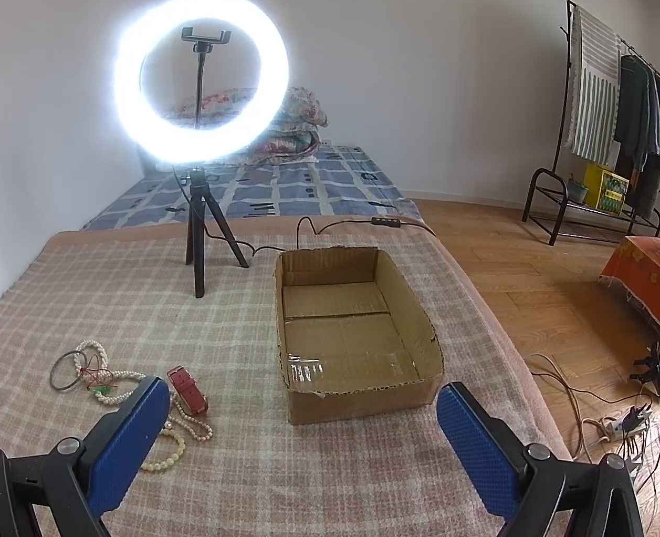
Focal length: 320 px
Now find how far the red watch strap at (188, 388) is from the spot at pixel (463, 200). Around 205.5 centimeters, point to point.
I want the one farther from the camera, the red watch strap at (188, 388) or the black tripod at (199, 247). The black tripod, I'd say.
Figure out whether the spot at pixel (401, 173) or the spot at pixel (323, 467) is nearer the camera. The spot at pixel (323, 467) is nearer the lens.
